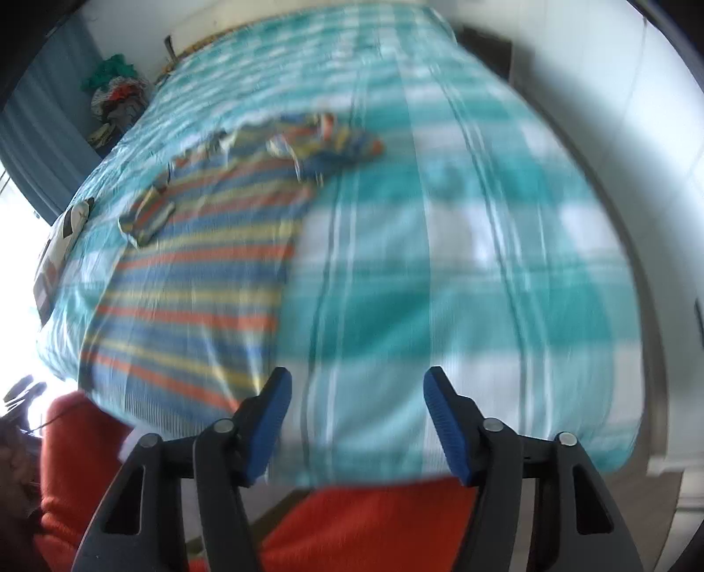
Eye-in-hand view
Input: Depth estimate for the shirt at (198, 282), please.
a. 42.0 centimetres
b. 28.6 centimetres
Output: b
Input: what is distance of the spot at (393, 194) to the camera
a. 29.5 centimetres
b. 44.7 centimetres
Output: a
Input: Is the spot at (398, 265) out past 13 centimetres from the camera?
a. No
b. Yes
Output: b
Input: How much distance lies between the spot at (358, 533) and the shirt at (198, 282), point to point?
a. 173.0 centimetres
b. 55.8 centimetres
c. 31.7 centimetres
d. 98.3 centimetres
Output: c
